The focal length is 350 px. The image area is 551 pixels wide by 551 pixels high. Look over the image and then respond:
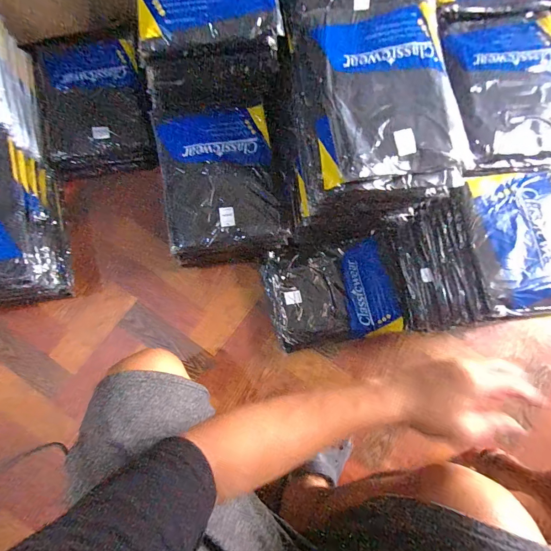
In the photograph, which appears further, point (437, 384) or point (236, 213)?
point (236, 213)

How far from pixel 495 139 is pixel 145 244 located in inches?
26.52

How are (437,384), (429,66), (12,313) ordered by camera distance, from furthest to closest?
(12,313) → (429,66) → (437,384)

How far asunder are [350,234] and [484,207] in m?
0.246

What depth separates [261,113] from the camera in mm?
692

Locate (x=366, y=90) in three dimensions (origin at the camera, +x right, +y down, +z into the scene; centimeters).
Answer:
(12.7, -27.0, 55.4)

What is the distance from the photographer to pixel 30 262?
0.547m

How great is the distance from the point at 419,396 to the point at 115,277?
63.4 cm

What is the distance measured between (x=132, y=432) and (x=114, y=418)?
3.0 cm

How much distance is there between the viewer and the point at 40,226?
63.6cm

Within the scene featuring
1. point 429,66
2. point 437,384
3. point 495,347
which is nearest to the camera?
point 437,384

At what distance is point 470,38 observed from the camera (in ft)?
2.253

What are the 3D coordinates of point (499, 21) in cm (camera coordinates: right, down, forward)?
(39.3, -45.4, 72.0)

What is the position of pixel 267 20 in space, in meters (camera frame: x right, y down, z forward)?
(-0.019, -0.396, 0.569)

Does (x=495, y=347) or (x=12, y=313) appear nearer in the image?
(x=12, y=313)

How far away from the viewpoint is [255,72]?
2.139 feet

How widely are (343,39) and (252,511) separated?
2.253 feet

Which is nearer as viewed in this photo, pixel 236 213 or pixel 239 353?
pixel 236 213

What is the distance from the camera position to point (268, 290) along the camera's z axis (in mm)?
761

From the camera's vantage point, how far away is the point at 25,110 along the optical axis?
683 mm

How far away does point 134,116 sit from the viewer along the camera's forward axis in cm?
79.7

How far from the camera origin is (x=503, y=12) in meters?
0.729

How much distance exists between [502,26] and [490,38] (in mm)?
40
